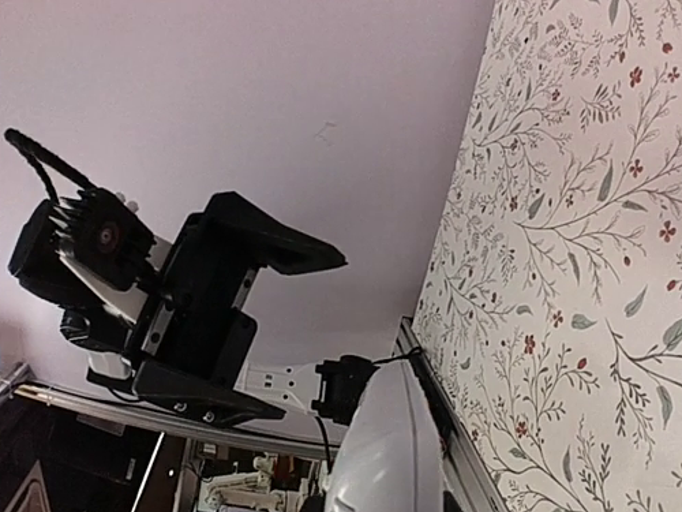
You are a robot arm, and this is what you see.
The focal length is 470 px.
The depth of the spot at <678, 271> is 23.1 cm.
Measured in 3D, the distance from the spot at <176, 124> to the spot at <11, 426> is 363.3 cm.
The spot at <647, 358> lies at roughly 24.4 cm from the camera.
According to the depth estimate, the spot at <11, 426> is 294.3 cm from the camera.
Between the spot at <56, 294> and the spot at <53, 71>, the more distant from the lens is the spot at <53, 71>.
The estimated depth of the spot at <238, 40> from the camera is 67.9 cm.
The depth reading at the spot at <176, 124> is 70.6 cm.
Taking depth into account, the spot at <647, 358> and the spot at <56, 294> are 38.5 cm apart.
